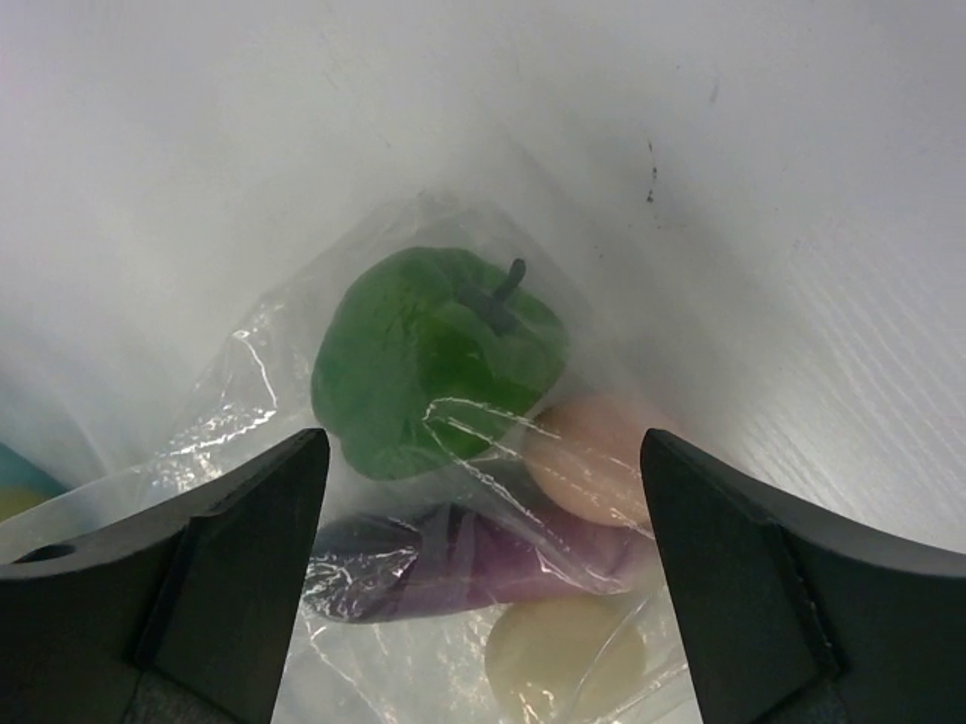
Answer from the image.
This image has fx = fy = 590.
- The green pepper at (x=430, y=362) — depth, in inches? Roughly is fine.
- approximately 7 inches
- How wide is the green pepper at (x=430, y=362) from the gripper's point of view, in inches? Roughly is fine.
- approximately 3 inches
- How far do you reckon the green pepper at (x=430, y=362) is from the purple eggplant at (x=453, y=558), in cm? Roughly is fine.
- approximately 8 centimetres
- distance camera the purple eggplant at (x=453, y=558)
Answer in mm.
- approximately 225 millimetres
